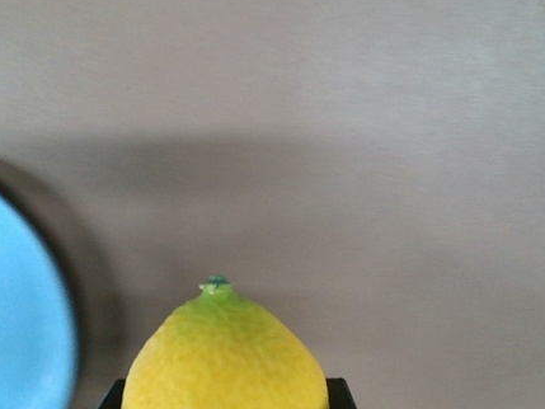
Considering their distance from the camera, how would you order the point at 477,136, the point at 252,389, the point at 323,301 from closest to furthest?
the point at 252,389 → the point at 477,136 → the point at 323,301

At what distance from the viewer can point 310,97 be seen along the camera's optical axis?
242mm

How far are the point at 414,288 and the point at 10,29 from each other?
247 millimetres

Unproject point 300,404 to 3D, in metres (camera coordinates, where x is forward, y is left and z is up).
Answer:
(0.117, -0.007, -0.048)

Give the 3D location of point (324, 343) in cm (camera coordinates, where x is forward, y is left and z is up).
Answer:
(26.1, -2.8, -7.4)

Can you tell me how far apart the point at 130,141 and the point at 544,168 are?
0.673 feet

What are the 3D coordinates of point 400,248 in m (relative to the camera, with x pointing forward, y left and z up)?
(0.249, -0.065, -0.022)

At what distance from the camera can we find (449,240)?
24.6cm

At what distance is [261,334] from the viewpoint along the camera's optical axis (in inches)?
5.06

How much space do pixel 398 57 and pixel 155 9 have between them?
0.120m

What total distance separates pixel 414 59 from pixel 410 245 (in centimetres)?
9.1

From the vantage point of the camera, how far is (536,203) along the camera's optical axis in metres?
0.239

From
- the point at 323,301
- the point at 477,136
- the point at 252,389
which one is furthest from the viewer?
the point at 323,301

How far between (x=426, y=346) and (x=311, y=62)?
0.512ft

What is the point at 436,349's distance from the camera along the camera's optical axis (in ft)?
0.839

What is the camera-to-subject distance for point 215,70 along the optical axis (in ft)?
0.800

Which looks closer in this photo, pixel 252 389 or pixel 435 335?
pixel 252 389

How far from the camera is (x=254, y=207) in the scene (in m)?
0.253

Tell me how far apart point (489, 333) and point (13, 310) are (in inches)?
10.14

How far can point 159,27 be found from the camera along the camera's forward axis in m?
0.243

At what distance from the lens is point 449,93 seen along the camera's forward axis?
0.235m
